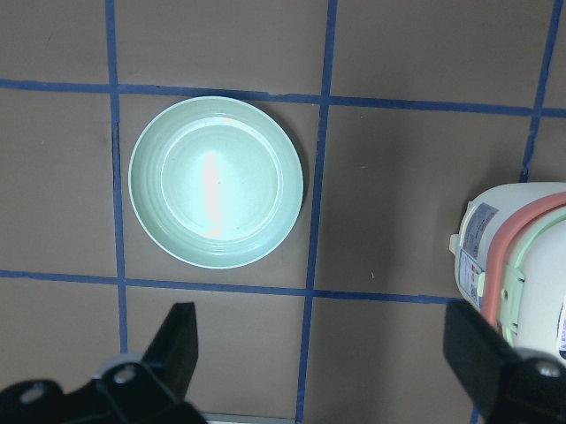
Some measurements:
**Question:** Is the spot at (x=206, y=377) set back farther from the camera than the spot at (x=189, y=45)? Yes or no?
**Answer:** Yes.

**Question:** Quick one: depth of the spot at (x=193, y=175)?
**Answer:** 48.7 cm.

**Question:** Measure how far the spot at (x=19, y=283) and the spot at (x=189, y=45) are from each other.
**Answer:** 36.8 cm.

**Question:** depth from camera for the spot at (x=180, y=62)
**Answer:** 46.7 cm.

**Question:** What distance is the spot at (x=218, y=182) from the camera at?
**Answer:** 48.8 cm.

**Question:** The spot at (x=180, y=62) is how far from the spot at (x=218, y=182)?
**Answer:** 14.3 cm.

